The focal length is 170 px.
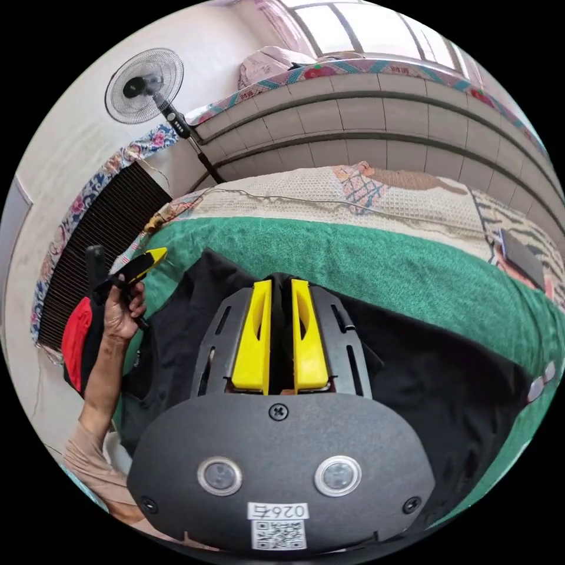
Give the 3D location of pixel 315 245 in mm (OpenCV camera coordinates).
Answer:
(47, -65, 251)

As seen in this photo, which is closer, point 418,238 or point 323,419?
point 323,419

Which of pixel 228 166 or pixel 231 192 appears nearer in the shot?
pixel 231 192

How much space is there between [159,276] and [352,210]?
565mm

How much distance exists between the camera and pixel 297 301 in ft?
0.334

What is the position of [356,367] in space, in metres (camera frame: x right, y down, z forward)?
(0.031, 0.035, 0.063)

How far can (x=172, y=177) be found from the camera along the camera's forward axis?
89.5 centimetres

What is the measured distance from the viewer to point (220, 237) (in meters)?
0.347

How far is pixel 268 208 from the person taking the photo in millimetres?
372

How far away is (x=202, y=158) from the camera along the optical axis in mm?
800

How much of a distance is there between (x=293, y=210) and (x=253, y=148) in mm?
1013

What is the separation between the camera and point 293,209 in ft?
1.113

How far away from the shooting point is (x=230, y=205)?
0.450 metres

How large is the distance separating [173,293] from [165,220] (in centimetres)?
47.5

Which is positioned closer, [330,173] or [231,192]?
[330,173]

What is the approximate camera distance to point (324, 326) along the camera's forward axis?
80 mm

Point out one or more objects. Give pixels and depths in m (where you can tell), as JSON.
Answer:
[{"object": "green bed cover", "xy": [382, 259], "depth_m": 0.203}, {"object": "phone", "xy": [521, 253]}, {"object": "black long sleeve", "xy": [447, 365]}, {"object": "standing fan", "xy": [144, 79]}, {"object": "dark grille", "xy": [100, 235]}]

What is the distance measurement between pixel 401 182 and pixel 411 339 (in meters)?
0.339
